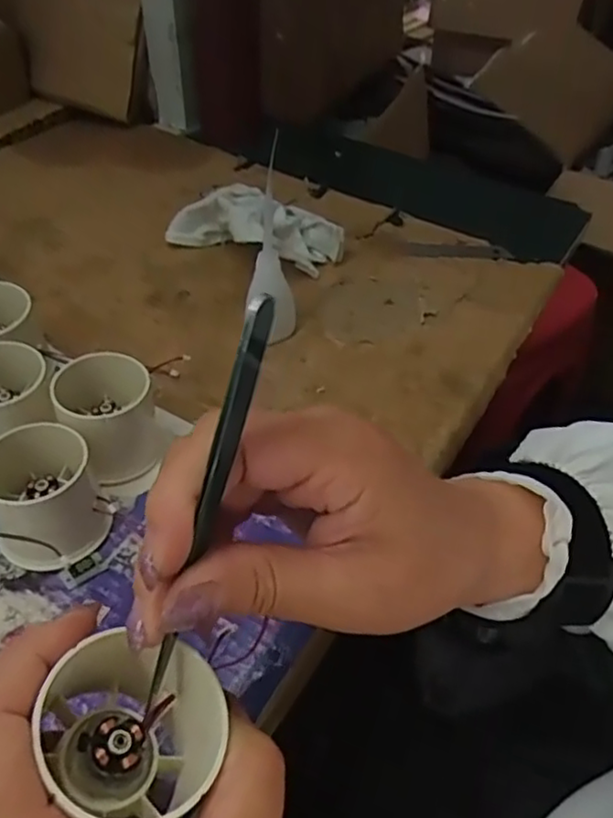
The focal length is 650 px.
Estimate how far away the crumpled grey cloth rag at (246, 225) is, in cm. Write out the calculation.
Edges: (174, 216), (343, 256)
True span ≈ 13.5 cm
Span in pixels = √((343 - 174)² + (256 - 216)²) = 174 px
Distance = focal length · true span / span in pixels = 650 · 13.5 / 174 = 50.4 cm
